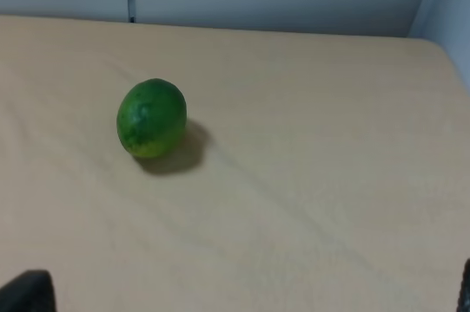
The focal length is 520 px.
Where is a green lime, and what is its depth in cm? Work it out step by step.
Pixel: (151, 118)
Edges: (152, 79), (152, 158)
Apparent size = 158 - 79 = 79 px
Physical size: about 7.2 cm
Depth = focal length * physical size / apparent size = 520 * 7.2 / 79 = 47.4 cm
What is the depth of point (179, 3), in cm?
65.2
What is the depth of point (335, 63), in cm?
62.5
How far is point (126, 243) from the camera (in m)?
0.424
